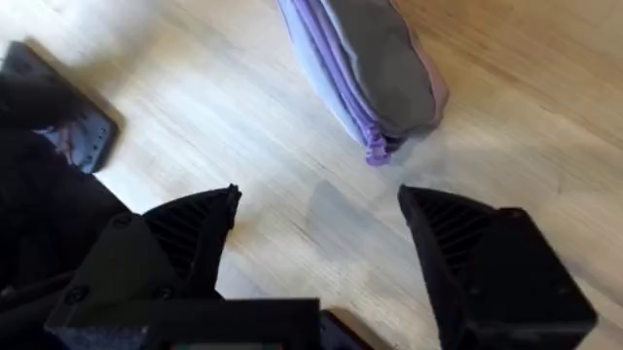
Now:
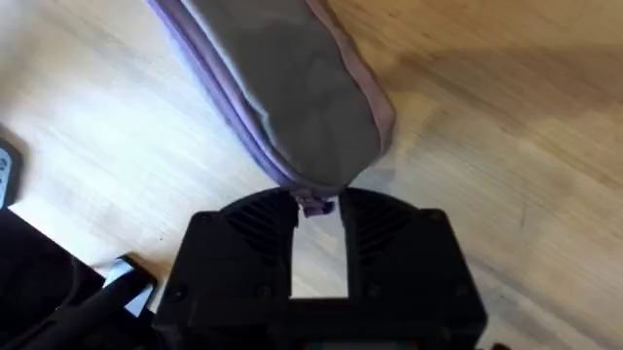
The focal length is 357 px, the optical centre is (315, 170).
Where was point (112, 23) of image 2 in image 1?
[218, 22]
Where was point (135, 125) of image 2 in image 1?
[221, 103]
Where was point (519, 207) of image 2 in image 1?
[558, 178]
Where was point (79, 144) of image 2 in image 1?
[170, 118]
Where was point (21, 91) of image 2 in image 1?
[131, 75]
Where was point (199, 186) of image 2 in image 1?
[268, 155]
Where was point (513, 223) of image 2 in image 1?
[553, 192]
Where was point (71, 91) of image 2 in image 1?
[173, 75]
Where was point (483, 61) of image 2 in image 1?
[525, 51]
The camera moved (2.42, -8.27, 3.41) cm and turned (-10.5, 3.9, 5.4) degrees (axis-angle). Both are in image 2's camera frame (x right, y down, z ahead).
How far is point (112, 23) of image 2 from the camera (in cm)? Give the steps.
Match in image 1: (218, 22)
Lens distortion: small
With the camera's turn undone = (218, 22) rotated by (10.5, -3.9, -5.4) degrees = (161, -54)
Shift in y = -54 − 23 = -77 px
Pixels from centre = -54 − 170 = -224 px
Depth = (focal length × move down − pixels from centre × move ahead) / shift = (357 × (-8.27) − (-224) × 3.41) / (-77) = (-2952.39 − (-763.84)) / (-77) = -2188.55 / (-77) = 28.4 cm
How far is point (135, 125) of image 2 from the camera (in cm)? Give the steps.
Match in image 1: (221, 103)
Lens distortion: small
With the camera's turn undone = (221, 103) rotated by (10.5, -3.9, -5.4) degrees = (179, 41)
Shift in y = 41 − 125 = -84 px
Pixels from centre = 41 − 170 = -129 px
Depth = (focal length × move down − pixels from centre × move ahead) / shift = (357 × (-8.27) − (-129) × 3.41) / (-84) = (-2952.39 − (-439.89)) / (-84) = -2512.5 / (-84) = 29.9 cm
